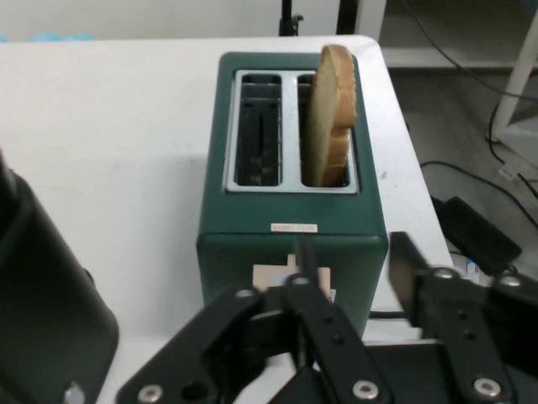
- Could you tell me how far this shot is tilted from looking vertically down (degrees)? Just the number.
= 41
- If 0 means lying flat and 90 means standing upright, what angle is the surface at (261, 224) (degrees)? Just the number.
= 2
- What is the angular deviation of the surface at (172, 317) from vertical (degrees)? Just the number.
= 90
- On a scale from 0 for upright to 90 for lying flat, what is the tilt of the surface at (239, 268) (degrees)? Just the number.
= 0
